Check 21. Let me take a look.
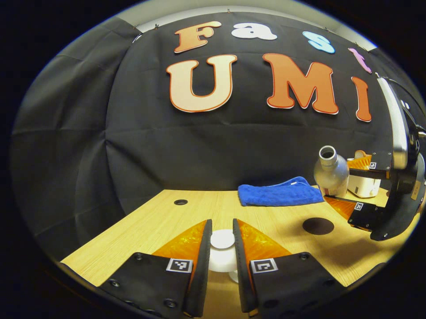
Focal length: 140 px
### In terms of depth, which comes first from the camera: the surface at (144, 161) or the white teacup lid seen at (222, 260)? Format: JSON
{"answer": "white teacup lid seen at (222, 260)"}

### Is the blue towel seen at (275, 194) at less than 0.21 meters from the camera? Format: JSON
{"answer": false}

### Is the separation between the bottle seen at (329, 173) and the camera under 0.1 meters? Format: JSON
{"answer": false}

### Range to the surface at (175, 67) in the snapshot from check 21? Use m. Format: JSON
{"answer_m": 0.531}

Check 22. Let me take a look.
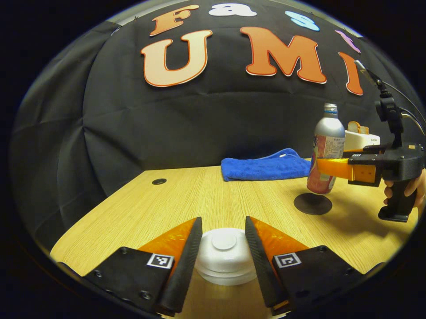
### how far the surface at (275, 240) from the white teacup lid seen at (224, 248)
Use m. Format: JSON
{"answer_m": 0.050}

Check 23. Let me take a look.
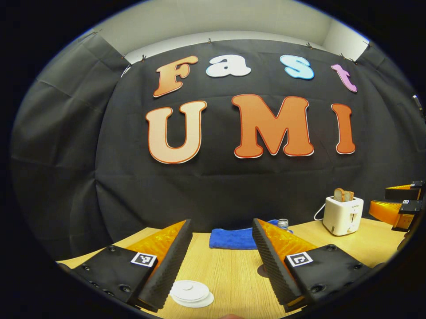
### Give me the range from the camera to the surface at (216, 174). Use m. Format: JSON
{"answer_m": 0.612}

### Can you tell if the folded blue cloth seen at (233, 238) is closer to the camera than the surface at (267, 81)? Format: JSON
{"answer": true}

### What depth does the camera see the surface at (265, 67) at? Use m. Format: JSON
{"answer_m": 0.578}

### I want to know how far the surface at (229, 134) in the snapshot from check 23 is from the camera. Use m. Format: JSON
{"answer_m": 0.604}

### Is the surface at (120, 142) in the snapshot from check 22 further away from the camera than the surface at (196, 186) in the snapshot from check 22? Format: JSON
{"answer": true}

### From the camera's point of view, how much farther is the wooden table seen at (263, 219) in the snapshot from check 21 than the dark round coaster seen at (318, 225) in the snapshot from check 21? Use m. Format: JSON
{"answer_m": 0.110}

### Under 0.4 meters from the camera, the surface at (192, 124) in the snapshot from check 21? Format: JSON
{"answer": false}

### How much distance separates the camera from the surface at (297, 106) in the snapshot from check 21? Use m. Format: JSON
{"answer_m": 0.489}

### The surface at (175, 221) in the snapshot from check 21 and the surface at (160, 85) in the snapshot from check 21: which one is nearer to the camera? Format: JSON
{"answer": "surface at (175, 221) in the snapshot from check 21"}

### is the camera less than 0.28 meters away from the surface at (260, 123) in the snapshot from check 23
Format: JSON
{"answer": false}

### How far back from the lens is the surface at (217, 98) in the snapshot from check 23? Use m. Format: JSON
{"answer_m": 0.611}

